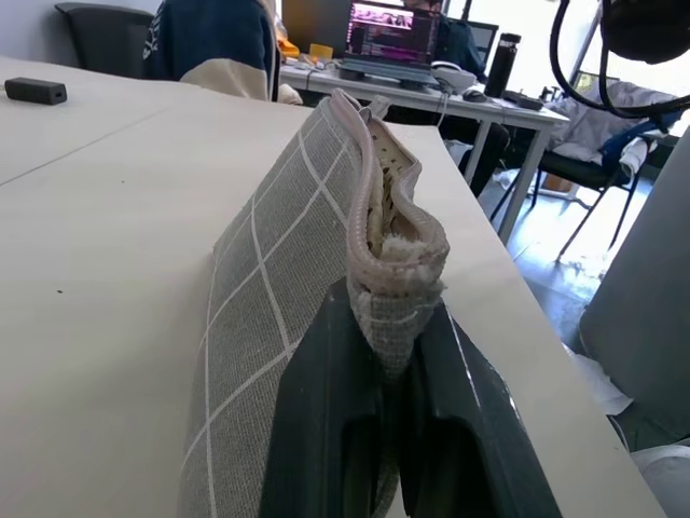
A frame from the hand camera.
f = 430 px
**Give me the range from the camera to point x=536, y=363.
(A) 12cm
(B) 25cm**
(B) 25cm

**Which is closer: point x=371, y=193, point x=413, y=327?
(A) point x=371, y=193
(B) point x=413, y=327**
(B) point x=413, y=327

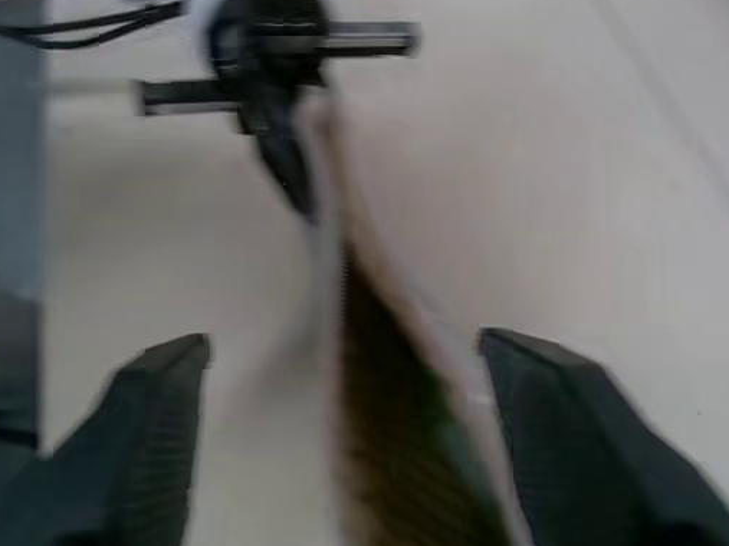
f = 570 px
**Give me the range from the camera to point x=624, y=467.
(A) 2cm
(B) 4cm
(C) 6cm**
(C) 6cm

**Which is closer: point x=502, y=424, point x=227, y=65?
(A) point x=227, y=65
(B) point x=502, y=424**
(B) point x=502, y=424

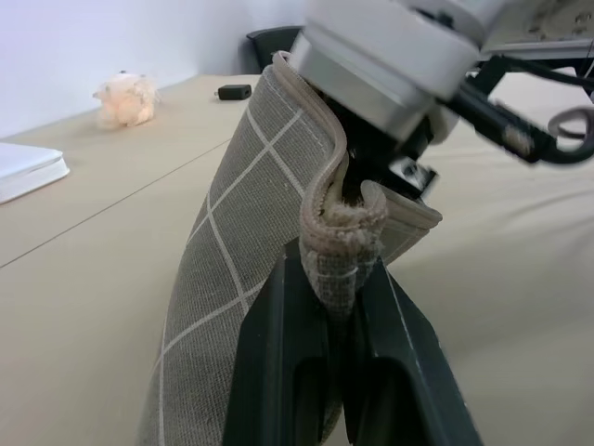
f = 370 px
**Give me the range from the camera to point x=58, y=182.
(A) 37cm
(B) 70cm**
(A) 37cm

**Which is closer: point x=343, y=313, point x=224, y=333?
(A) point x=343, y=313
(B) point x=224, y=333**
(A) point x=343, y=313

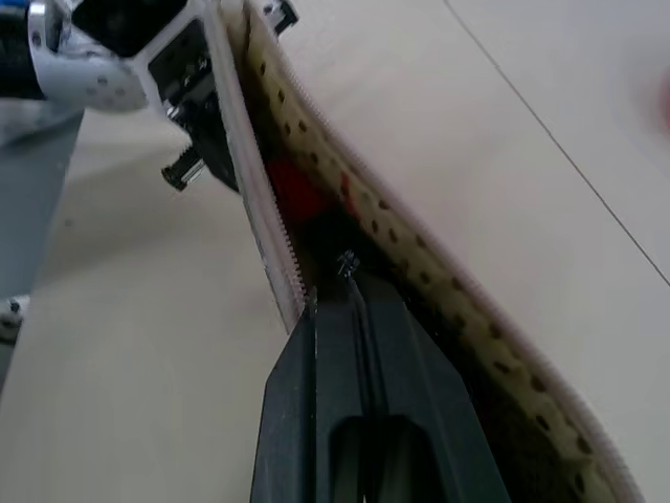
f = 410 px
**Give me the range from the camera to point x=419, y=240.
(A) 19cm
(B) 9cm
(C) 41cm**
(B) 9cm

**Which is closer: point x=650, y=257, point x=330, y=149?
(A) point x=650, y=257
(B) point x=330, y=149**
(B) point x=330, y=149

